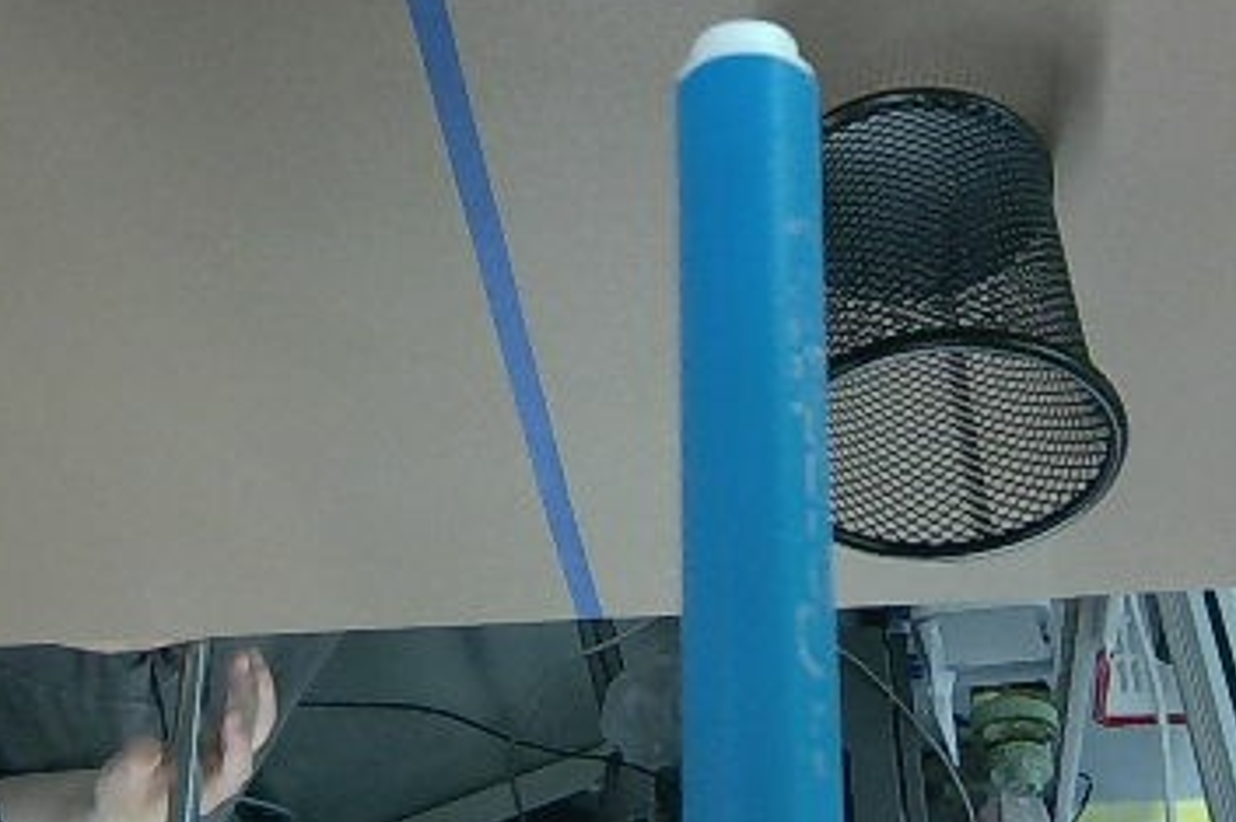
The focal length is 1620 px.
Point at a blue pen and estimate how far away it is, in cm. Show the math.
Location: (761, 802)
Endpoints: (684, 563), (828, 560)
Apparent span = √((828 − 684)² + (563 − 560)²) = 144 px
Actual span ≈ 1.3 cm
Distance = focal length × actual span ÷ apparent span = 1620 × 1.3 ÷ 144 = 14.6 cm
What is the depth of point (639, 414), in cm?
55.2
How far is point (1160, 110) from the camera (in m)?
0.45
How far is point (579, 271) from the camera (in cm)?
50.3
